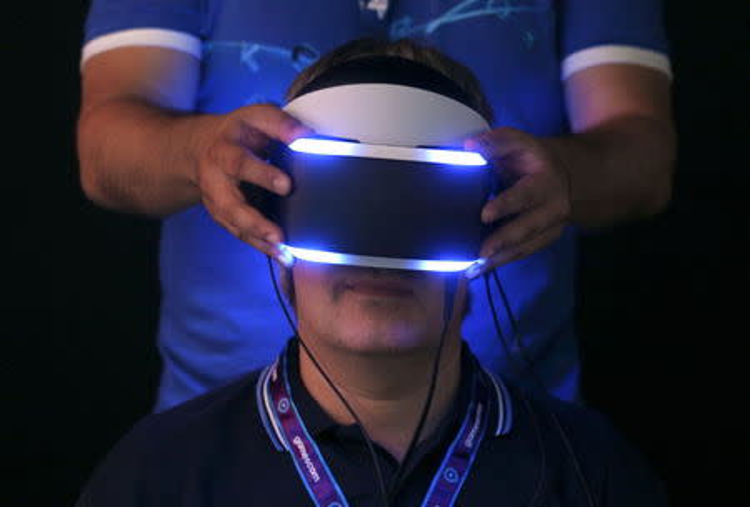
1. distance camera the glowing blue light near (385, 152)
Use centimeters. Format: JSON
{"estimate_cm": 105.9}
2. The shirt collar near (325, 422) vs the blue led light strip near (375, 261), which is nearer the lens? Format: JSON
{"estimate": "blue led light strip"}
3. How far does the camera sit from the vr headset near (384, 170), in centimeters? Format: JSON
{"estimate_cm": 106.2}
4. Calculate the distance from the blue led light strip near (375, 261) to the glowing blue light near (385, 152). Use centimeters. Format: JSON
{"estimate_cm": 9.6}
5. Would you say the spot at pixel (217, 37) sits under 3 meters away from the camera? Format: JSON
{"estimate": true}
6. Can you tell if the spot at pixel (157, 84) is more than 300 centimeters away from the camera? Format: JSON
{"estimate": false}
